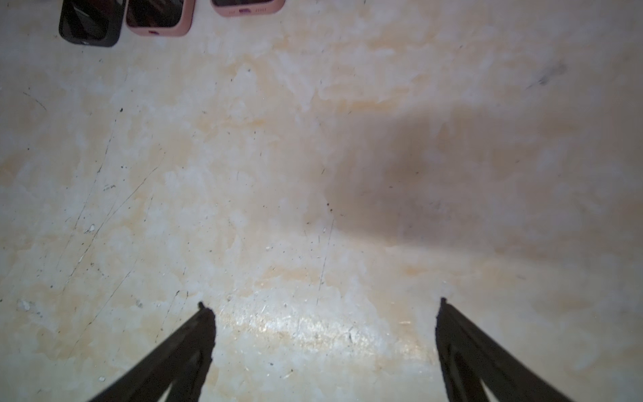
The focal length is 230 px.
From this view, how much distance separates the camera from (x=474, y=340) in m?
0.073

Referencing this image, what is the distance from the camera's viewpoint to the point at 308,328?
0.626 feet

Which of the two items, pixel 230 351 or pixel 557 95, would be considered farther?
pixel 230 351

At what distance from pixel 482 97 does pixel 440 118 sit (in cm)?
3.3

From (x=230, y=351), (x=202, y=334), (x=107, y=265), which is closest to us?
(x=202, y=334)

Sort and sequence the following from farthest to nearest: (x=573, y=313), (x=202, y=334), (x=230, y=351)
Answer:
(x=230, y=351) → (x=573, y=313) → (x=202, y=334)

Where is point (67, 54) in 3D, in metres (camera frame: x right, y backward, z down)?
(-0.293, -0.262, -0.158)

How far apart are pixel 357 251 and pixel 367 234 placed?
15 mm

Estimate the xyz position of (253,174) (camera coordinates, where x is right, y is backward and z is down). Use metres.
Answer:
(-0.062, -0.207, -0.023)

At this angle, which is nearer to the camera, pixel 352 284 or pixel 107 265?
pixel 352 284

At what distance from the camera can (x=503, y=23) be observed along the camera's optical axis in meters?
0.170

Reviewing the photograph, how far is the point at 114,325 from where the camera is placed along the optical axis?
232 millimetres

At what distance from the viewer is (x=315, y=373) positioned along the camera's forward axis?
0.188m

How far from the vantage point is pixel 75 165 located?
0.826ft

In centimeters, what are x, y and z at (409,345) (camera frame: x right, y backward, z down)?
(6.8, -17.5, 10.4)

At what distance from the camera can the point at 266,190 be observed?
0.670ft

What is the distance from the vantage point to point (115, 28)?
0.802ft

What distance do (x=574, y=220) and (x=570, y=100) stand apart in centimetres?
8.1

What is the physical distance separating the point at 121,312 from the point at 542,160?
390mm

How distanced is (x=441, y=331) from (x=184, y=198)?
22.9 cm

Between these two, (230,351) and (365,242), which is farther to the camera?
(230,351)

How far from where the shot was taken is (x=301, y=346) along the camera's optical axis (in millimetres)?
192

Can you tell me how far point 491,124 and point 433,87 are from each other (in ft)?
0.166
